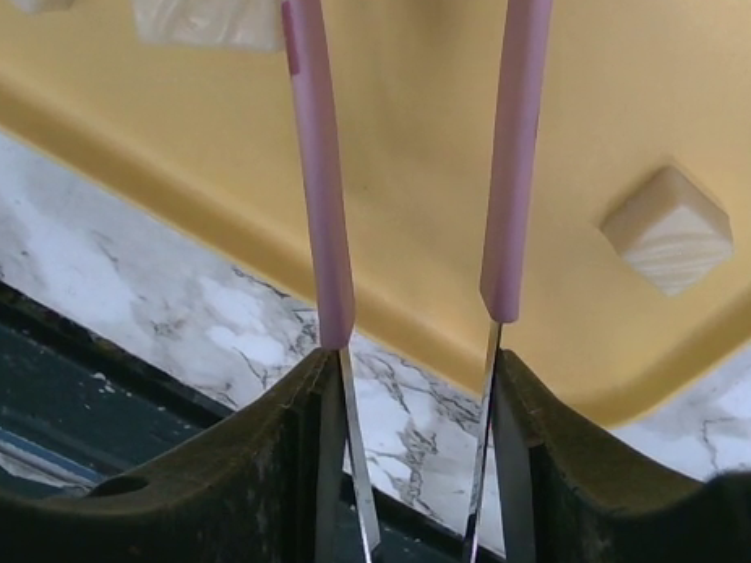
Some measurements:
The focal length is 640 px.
Say right or left: which way should the yellow tray at column 716, row 2 move to be centred horizontally in this photo?
Left.
Right or left? Which way must the block at column 672, row 234 be moved for it to appear horizontally centred in the photo?
Left.
Would you say the block at column 672, row 234 is wider than 0.5 inches? Yes or no?
Yes.
Judging by the image, which way, down or up, should the yellow tray at column 716, row 2 go to reach the block at column 672, row 234?
Down.
